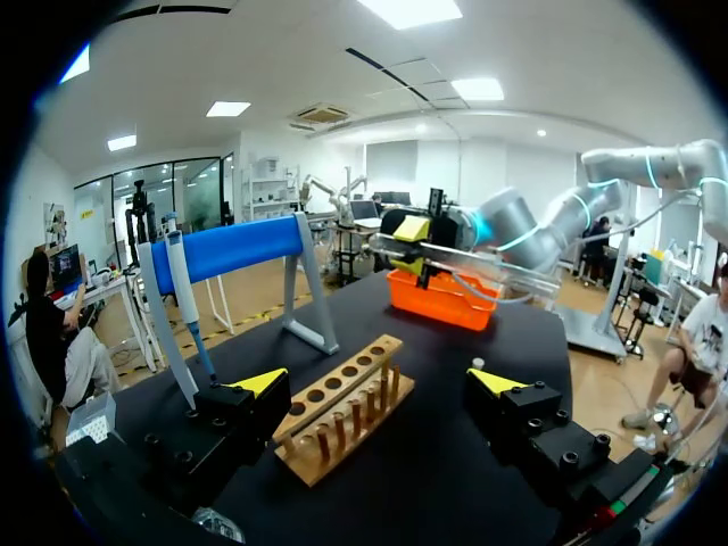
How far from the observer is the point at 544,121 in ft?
7.701

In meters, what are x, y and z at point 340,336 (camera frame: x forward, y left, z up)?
(0.531, 0.080, -0.115)

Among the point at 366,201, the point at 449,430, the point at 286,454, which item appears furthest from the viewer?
the point at 366,201

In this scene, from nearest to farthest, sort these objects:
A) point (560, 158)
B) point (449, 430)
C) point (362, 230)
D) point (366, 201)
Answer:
point (449, 430) < point (362, 230) < point (366, 201) < point (560, 158)

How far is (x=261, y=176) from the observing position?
4.010m

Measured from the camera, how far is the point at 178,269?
22.5cm

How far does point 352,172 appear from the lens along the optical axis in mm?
6045

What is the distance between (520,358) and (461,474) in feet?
1.011

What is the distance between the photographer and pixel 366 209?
8.309ft

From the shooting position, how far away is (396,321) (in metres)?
0.597

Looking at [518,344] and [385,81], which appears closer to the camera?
[518,344]

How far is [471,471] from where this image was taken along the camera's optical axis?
0.736 feet

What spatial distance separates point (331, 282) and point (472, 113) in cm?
333.8

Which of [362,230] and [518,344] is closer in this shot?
[518,344]

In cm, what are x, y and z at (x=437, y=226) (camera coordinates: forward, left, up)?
(29.7, -7.8, 7.5)

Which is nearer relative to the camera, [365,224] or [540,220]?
[365,224]

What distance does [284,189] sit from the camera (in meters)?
4.498

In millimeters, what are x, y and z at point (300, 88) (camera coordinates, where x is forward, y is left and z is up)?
(2294, 1003, 2615)

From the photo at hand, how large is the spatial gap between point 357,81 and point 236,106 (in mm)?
1797

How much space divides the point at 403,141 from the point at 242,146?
375.6cm

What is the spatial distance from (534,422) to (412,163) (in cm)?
614.2

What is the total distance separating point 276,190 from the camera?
4376mm

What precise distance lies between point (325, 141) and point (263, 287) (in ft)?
13.922
